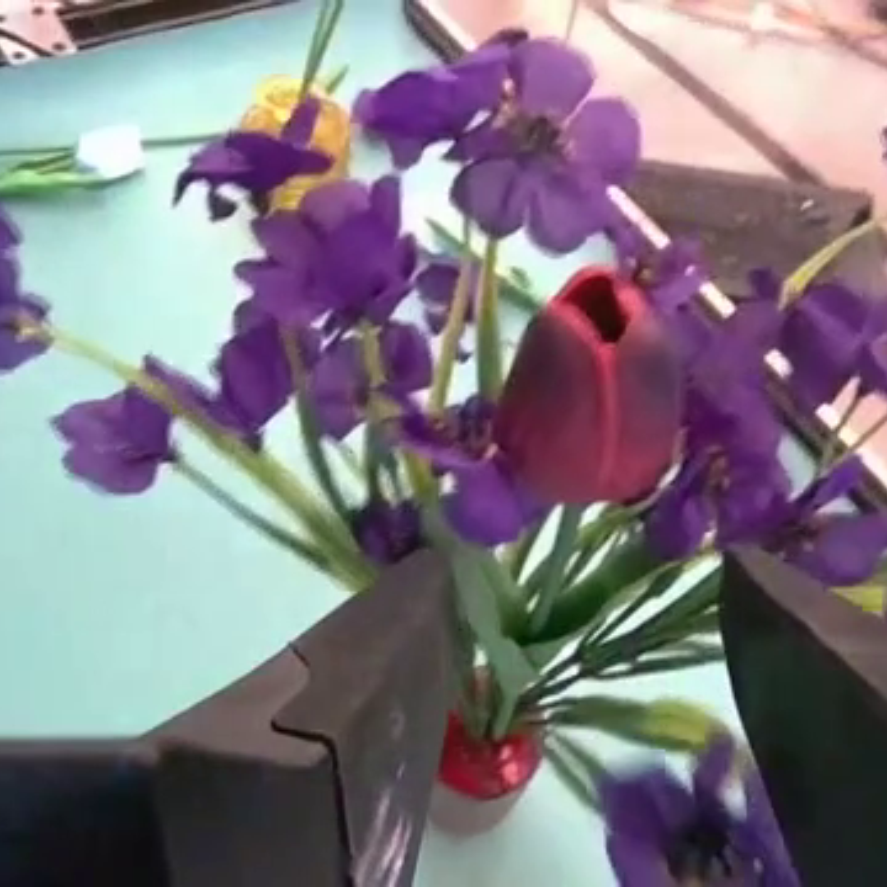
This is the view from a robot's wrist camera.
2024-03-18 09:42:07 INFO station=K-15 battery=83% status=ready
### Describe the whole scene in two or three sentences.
A dark gripper reaches toward a bunch of artificial-looking flowers, with many purple blooms around a single red tulip, standing in a small red and pale container. They are on a light blue-green surface, with a yellow object and a white flower lying farther back. Pale pinkish floor tiles show beyond the edge of the surface.

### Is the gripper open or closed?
It is open.

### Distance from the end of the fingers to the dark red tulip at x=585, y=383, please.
0.037 metres

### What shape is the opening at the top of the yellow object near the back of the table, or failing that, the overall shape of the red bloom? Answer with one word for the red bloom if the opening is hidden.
Oval

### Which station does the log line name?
The log line names station K-15.

